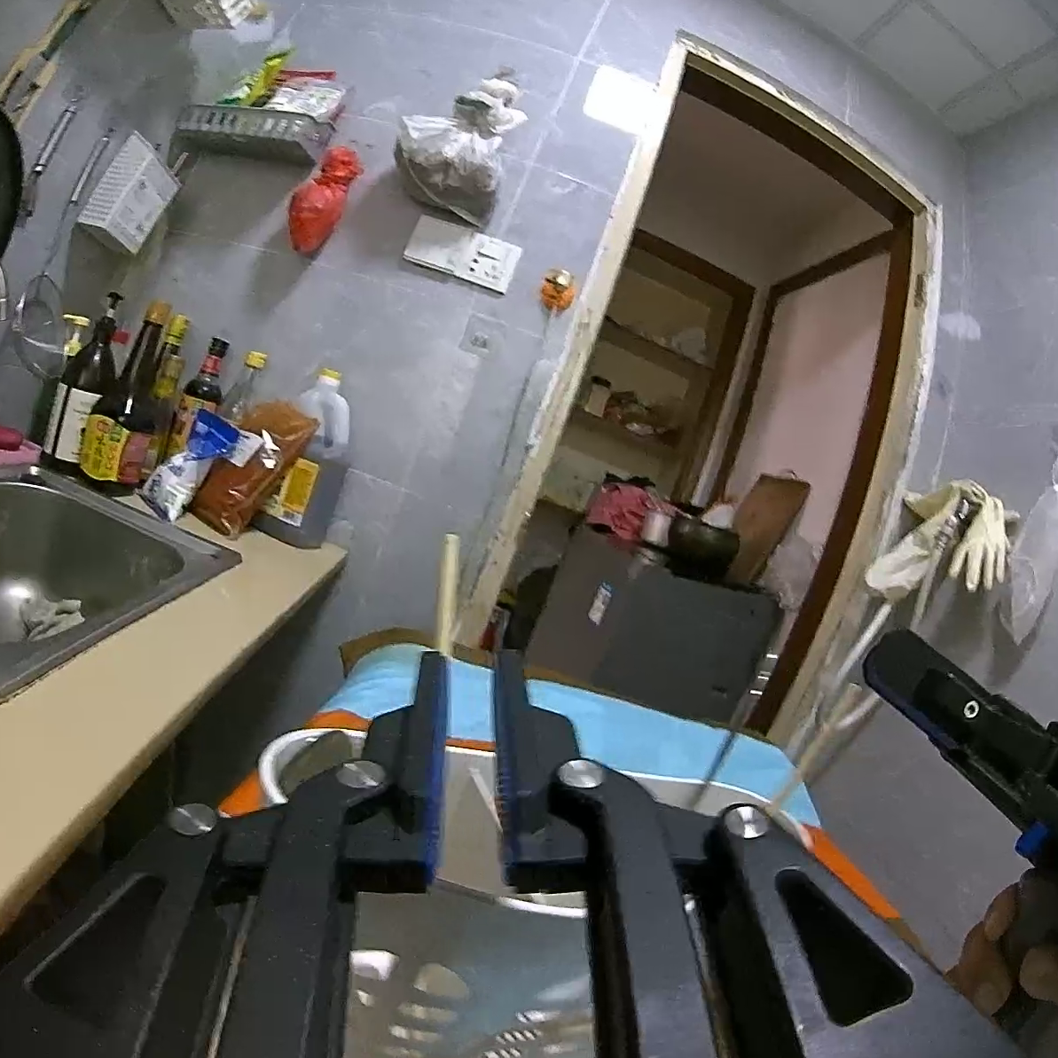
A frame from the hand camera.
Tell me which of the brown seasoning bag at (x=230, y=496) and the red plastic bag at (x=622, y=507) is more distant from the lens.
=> That would be the red plastic bag.
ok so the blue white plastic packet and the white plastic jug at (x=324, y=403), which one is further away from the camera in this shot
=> It would be the white plastic jug.
